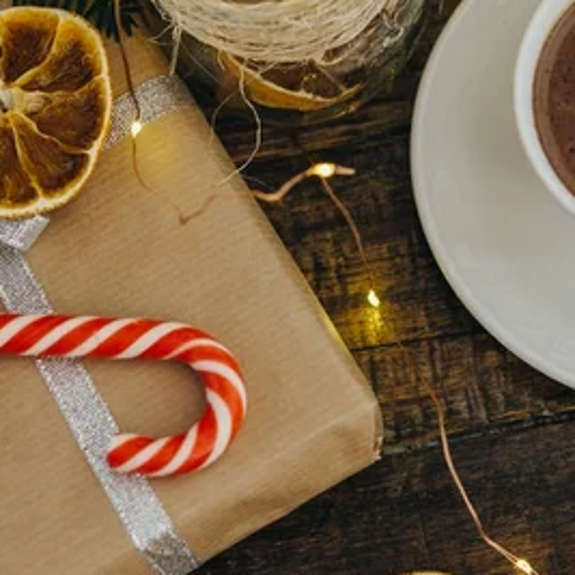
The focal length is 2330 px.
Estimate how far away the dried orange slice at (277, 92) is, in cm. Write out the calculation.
Edge pixels: (217, 60), (357, 93)
Real size ~ 4.1 cm
Size in the image = sqrt((357 - 217)**2 + (93 - 60)**2) = 144 px
Depth = focal length * real size / size in the image = 2330 * 4.1 / 144 = 66.3 cm
